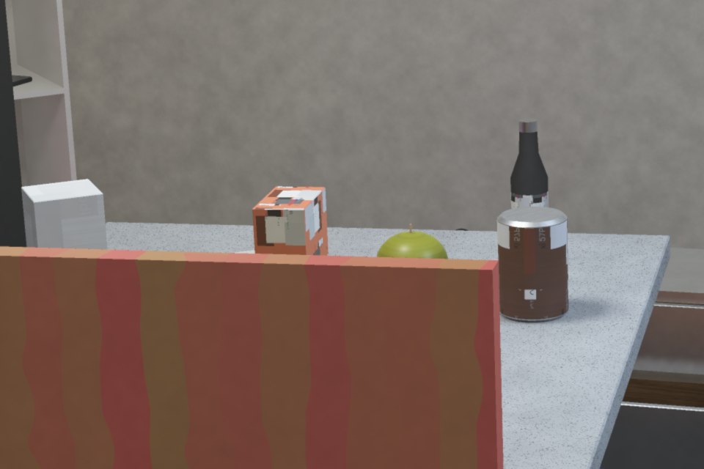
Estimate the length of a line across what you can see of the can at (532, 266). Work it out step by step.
Actual span: about 12.4 cm
Edges: (532, 206), (533, 322)
Span in pixels = sqrt((533 - 532)^2 + (322 - 206)^2) = 116 px
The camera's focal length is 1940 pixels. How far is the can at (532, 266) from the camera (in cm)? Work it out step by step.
Distance from the camera = focal length * actual span / span in pixels = 1940 * 12.4 / 116 = 207.4 cm
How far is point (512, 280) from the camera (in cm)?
203.8
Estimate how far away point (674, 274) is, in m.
3.028
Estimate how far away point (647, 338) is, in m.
2.962
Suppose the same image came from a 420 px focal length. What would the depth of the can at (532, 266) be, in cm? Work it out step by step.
Distance from the camera = focal length * actual span / span in pixels = 420 * 12.4 / 116 = 44.9 cm
